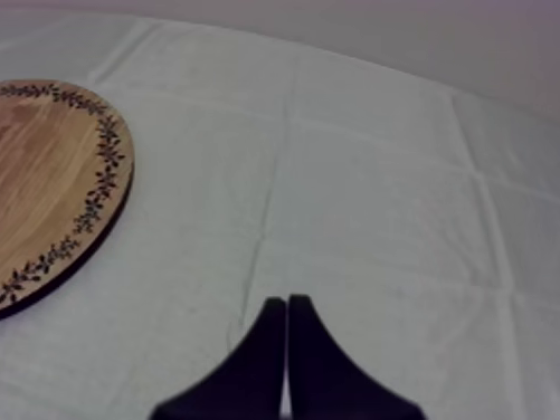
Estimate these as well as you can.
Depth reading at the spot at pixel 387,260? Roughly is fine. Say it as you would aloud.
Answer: Thirty-five centimetres
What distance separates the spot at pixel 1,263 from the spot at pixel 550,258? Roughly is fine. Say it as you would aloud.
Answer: Fifty centimetres
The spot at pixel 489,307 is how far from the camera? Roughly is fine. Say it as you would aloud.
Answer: Thirty-three centimetres
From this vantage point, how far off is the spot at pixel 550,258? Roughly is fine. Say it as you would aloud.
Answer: Thirty-nine centimetres
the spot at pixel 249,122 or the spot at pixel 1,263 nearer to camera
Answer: The spot at pixel 1,263
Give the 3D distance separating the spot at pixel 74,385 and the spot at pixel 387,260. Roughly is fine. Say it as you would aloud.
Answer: Twenty-six centimetres
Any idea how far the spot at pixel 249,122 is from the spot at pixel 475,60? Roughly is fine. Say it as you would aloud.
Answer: Thirty-seven centimetres
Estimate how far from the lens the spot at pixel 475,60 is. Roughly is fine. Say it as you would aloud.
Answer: Fifty-seven centimetres
